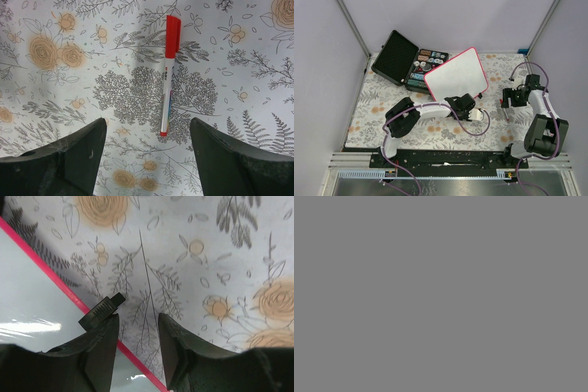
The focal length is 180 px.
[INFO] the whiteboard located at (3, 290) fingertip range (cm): 14.0
